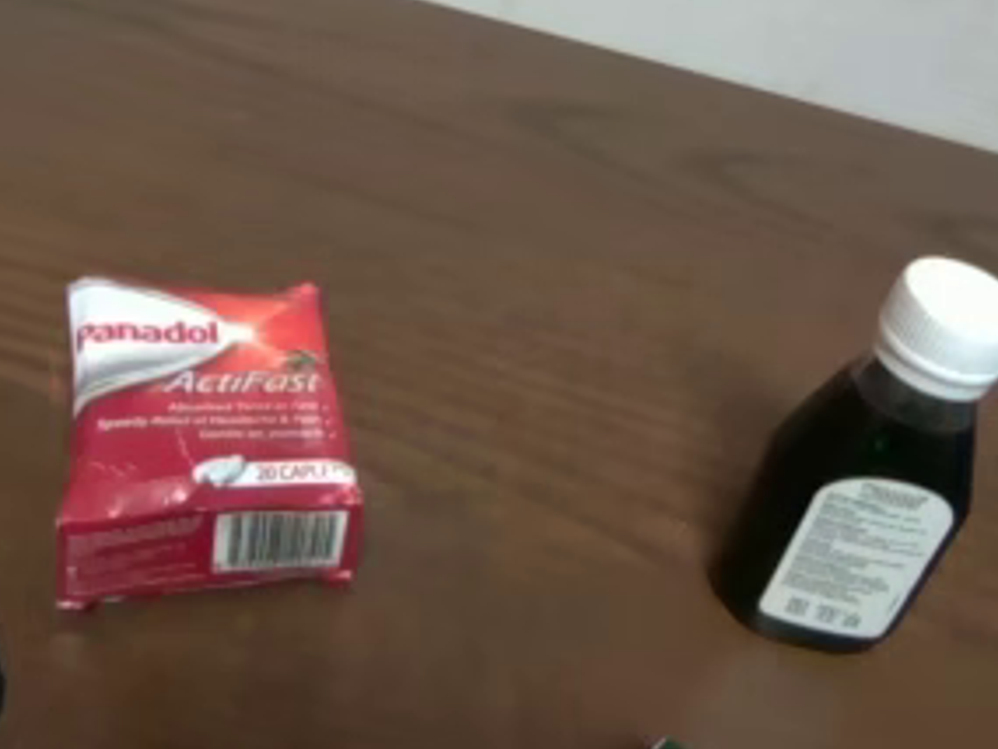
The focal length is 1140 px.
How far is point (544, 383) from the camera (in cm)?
37.6
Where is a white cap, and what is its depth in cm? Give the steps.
Position in the image: (954, 320)
Edge pixels: (919, 390), (978, 271)
Apparent span = sqrt((978 - 919)^2 + (390 - 271)^2) = 133 px
True span ≈ 3.1 cm
Distance from the camera = focal length * true span / apparent span = 1140 * 3.1 / 133 = 26.6 cm
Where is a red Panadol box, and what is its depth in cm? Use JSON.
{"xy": [211, 498], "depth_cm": 26.5}
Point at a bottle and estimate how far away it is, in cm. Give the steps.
Position in the image: (859, 498)
Edge pixels: (794, 413), (969, 501)
Apparent span = sqrt((969 - 794)^2 + (501 - 413)^2) = 196 px
True span ≈ 4.6 cm
Distance from the camera = focal length * true span / apparent span = 1140 * 4.6 / 196 = 26.8 cm
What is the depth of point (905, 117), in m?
0.609
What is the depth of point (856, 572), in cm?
29.0
